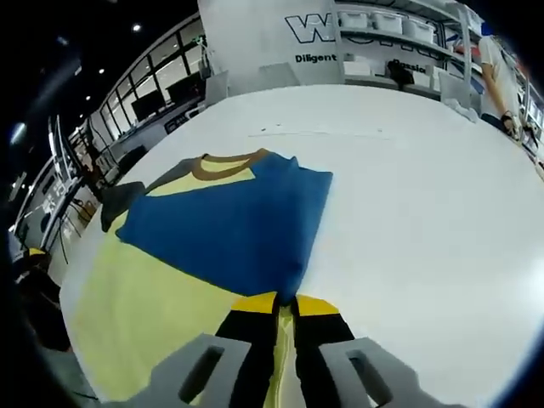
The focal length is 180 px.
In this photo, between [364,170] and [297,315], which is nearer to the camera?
[297,315]

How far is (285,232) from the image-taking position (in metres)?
0.147

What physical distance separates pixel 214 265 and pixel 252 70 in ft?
8.212

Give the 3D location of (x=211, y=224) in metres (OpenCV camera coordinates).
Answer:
(-0.073, 0.012, 0.174)

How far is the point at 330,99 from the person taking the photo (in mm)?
449

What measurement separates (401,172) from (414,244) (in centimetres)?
10.7

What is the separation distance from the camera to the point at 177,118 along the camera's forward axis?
5.296 feet

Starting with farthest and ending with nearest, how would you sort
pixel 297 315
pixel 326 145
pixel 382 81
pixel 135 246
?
1. pixel 382 81
2. pixel 326 145
3. pixel 135 246
4. pixel 297 315

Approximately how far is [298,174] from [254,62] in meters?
2.424

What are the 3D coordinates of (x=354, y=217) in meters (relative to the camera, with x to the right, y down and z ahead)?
(0.068, 0.004, 0.157)

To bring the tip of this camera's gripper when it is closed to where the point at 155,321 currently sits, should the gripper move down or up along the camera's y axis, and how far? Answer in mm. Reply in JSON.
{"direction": "down", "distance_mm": 46}

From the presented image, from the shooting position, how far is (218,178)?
0.235m

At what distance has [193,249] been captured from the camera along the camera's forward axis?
0.520 ft

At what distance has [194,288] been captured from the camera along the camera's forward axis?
0.439 ft

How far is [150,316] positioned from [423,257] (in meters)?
0.256

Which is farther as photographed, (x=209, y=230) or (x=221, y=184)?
(x=221, y=184)

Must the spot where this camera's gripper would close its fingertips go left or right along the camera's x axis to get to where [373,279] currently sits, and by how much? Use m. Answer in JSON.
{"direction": "right", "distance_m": 0.057}

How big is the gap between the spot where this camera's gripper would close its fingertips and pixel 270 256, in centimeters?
3.1

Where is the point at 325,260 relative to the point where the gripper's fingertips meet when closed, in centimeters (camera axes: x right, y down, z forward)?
(2.3, -1.8, 0.8)

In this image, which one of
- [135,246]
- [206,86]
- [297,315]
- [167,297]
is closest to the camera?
[297,315]

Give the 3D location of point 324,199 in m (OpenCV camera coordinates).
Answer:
(0.042, -0.014, 0.173)

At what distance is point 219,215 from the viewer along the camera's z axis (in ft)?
0.592

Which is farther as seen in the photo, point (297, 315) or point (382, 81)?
point (382, 81)

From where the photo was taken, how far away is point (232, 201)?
0.628 feet

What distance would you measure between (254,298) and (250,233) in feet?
0.237

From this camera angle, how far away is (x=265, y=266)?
13.3cm

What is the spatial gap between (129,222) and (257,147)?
0.251m
